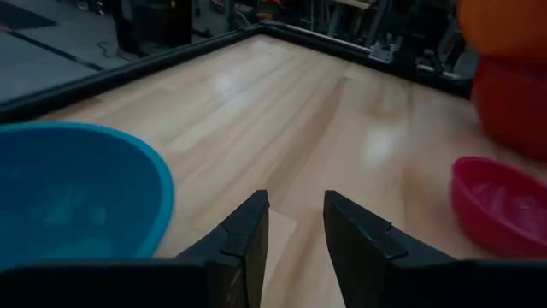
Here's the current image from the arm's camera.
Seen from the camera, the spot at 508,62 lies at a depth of 39.0 cm.
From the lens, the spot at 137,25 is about 251.4 cm away.
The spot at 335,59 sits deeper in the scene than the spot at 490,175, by 37.8 cm.
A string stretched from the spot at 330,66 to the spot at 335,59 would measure 6.5 cm.
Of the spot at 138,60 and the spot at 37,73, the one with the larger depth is the spot at 37,73.
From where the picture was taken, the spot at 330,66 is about 62.1 cm away.
